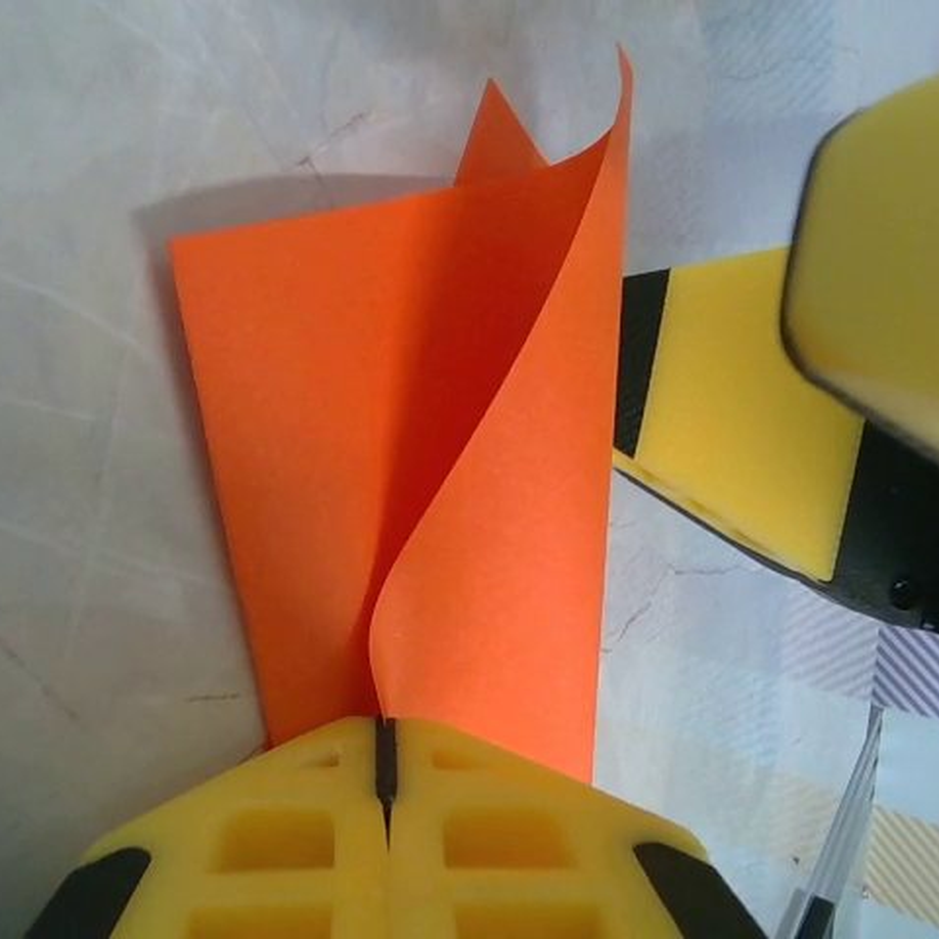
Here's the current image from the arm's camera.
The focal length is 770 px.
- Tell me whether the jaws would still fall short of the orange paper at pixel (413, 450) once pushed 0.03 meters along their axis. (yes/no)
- no
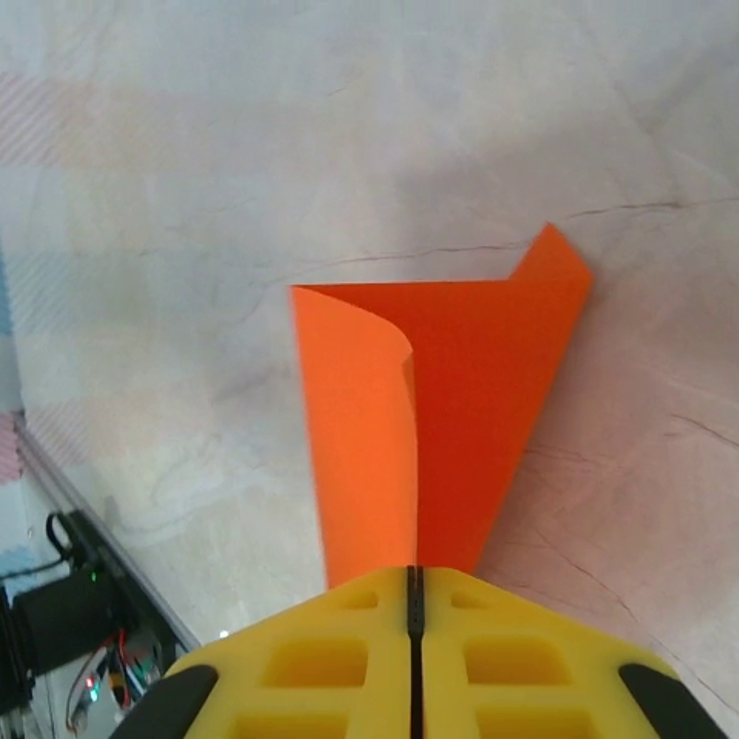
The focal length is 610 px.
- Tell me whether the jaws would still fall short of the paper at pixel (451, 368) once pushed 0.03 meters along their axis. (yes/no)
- yes
